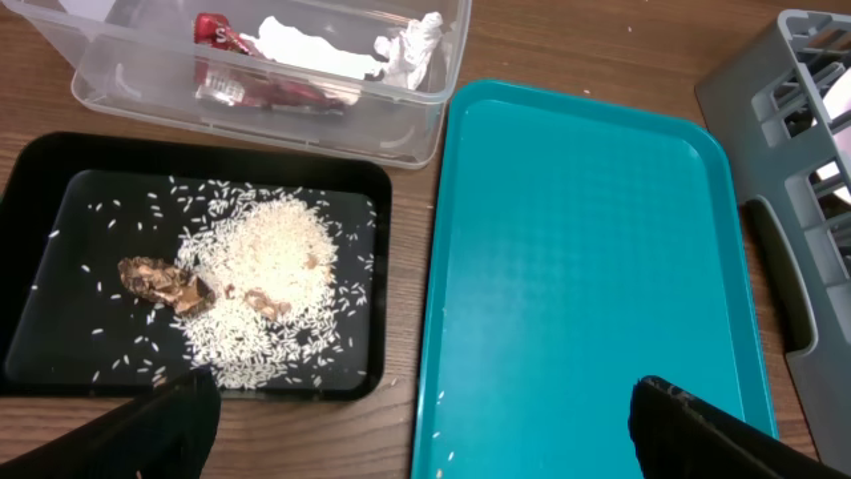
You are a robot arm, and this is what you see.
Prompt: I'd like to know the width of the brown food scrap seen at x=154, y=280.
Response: 2.7 centimetres

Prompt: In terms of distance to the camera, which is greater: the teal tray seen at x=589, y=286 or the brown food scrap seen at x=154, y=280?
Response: the teal tray

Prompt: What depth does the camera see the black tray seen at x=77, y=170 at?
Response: 34.3 centimetres

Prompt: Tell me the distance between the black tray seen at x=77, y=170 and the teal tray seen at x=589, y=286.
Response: 43.9 centimetres

